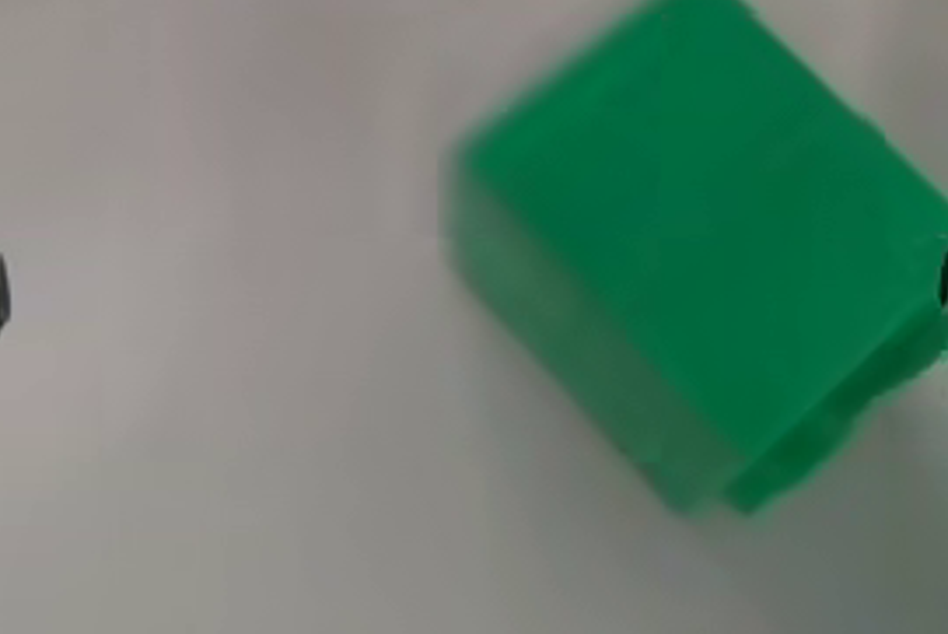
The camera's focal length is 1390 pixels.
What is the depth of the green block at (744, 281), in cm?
13.1
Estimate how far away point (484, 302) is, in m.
0.152
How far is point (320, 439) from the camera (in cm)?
14.6
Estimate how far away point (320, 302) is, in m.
0.151
